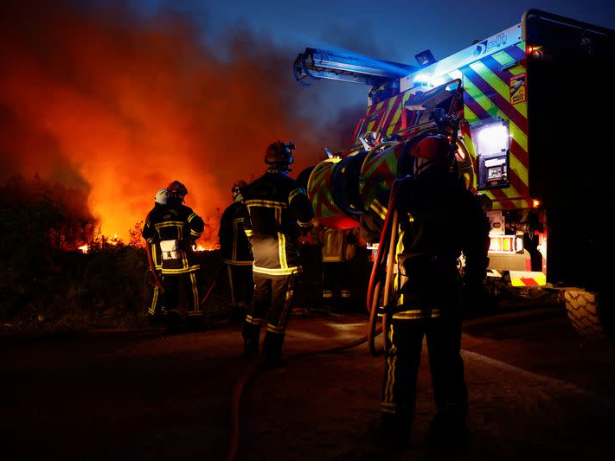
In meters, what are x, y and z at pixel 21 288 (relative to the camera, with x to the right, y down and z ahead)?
(-4.05, 0.82, 7.03)

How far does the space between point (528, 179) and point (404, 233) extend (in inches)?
97.5

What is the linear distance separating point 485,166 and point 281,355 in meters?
2.80

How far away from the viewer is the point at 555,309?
24.0ft

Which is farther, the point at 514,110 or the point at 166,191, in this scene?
the point at 166,191

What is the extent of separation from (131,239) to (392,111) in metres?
6.66

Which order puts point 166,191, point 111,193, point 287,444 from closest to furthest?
point 287,444 → point 166,191 → point 111,193

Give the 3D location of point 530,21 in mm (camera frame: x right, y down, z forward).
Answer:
(2112, -1981, 4678)

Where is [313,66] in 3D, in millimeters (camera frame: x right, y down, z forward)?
(84, -2287, 6890)

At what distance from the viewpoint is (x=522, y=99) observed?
4765 mm

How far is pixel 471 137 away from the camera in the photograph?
529 centimetres

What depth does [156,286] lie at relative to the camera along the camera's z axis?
21.3ft

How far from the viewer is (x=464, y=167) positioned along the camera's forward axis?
17.0 feet

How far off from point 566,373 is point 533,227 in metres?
1.41

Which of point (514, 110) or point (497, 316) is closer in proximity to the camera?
point (514, 110)

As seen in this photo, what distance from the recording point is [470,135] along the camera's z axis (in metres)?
5.30

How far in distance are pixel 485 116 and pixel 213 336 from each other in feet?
12.6

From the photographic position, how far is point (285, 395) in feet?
11.4

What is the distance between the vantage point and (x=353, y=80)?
291 inches

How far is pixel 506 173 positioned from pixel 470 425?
2776mm

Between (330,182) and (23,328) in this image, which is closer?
(330,182)

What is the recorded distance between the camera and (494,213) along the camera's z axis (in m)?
4.95

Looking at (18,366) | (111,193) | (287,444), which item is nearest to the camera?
(287,444)
